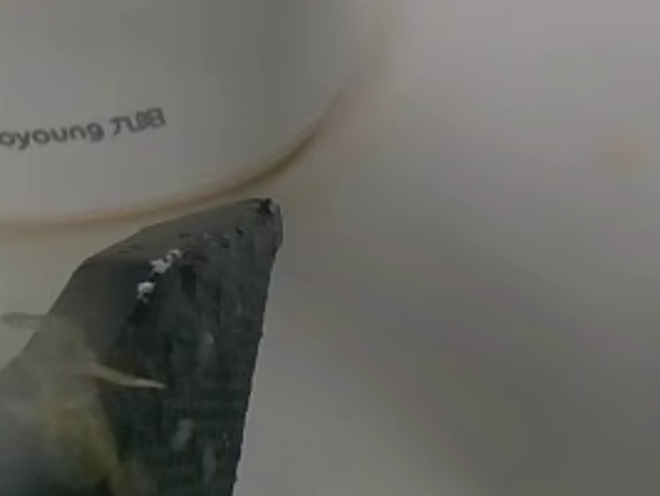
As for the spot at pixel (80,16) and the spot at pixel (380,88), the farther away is the spot at pixel (380,88).
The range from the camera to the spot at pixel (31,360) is 6.8 centimetres.
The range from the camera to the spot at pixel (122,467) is 6.6 centimetres.
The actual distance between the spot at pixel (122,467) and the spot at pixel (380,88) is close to 20.1 centimetres.
